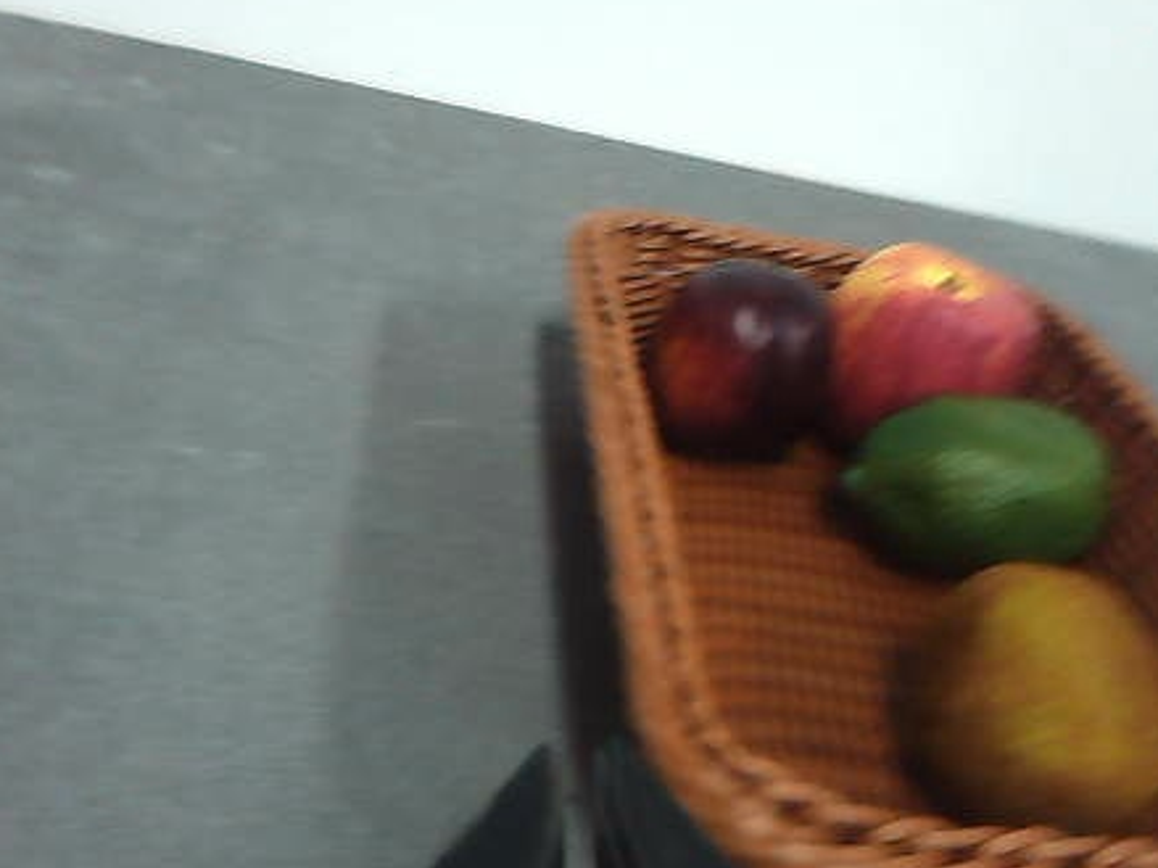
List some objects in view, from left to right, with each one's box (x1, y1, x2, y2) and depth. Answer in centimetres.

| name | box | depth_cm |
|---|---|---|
| red apple | [646, 261, 831, 459] | 37.9 |
| red apple | [826, 243, 1042, 443] | 39.0 |

